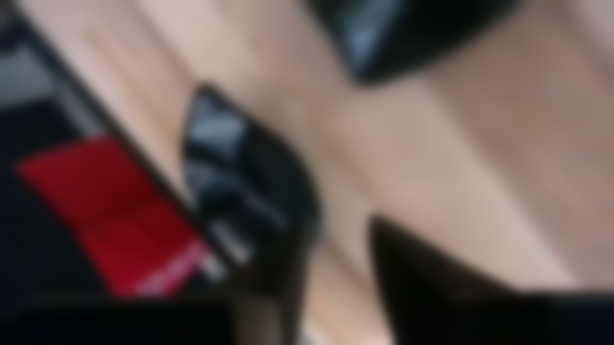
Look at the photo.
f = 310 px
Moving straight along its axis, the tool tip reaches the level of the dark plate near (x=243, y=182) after 0.050 meters.
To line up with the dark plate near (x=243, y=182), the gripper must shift left.
